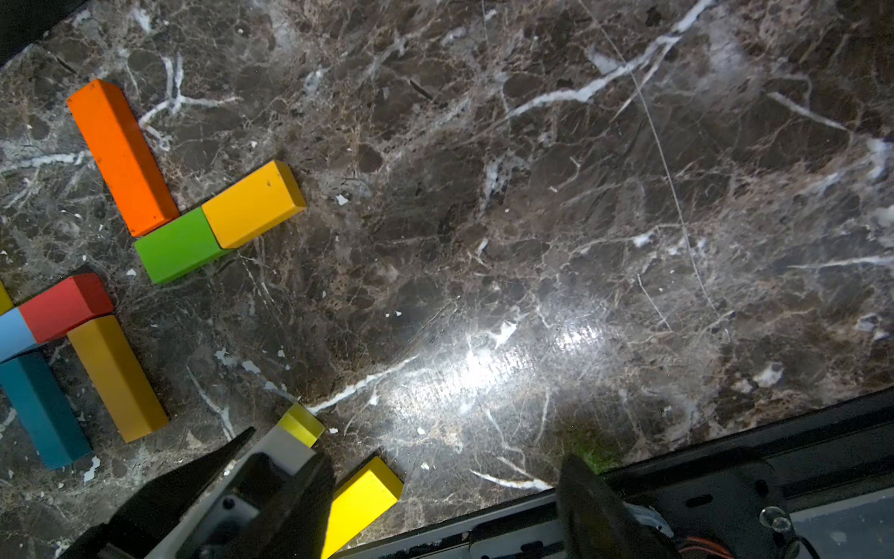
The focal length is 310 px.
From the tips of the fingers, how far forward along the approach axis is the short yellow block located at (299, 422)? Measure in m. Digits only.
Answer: 0.095
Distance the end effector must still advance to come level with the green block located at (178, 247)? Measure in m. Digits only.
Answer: 0.135
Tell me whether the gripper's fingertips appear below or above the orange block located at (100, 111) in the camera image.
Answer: below
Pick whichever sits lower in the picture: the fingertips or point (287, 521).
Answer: point (287, 521)
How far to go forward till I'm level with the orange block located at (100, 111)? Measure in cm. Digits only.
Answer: 16.3
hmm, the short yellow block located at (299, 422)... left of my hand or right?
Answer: left
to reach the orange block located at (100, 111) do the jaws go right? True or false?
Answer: false
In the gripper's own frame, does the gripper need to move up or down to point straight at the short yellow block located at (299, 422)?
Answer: down
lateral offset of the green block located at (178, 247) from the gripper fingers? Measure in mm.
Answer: 180 to the left
